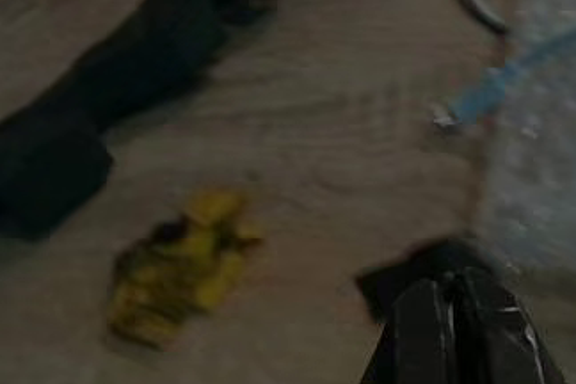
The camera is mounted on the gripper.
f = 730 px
How far into the scene is the crumpled yellow scrap, counting from the camera in centimetres? 17.8 centimetres
I'd like the real length of the crumpled yellow scrap, please. (Unit: centimetres) 4.5 centimetres
